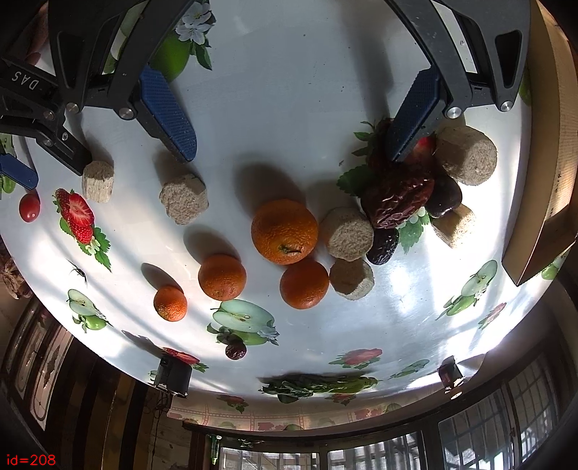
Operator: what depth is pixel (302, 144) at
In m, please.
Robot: about 0.109 metres
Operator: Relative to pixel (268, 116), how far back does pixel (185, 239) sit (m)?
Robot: about 0.042 metres
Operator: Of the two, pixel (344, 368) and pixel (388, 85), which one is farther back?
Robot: pixel (344, 368)
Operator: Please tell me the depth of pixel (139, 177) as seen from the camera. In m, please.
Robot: about 0.116 metres
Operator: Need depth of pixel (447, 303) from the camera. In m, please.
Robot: about 0.196 metres
